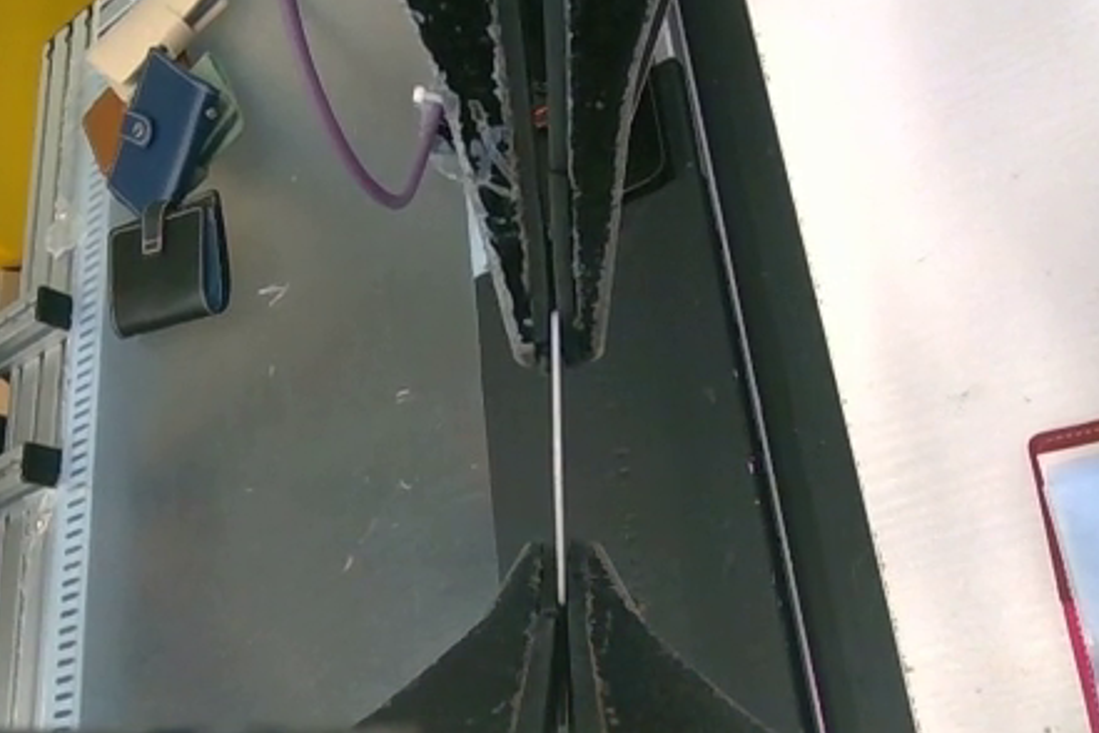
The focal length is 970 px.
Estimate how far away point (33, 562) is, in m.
0.670
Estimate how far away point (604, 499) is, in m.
0.418
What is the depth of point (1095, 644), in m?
0.299
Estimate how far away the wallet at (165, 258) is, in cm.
65.5
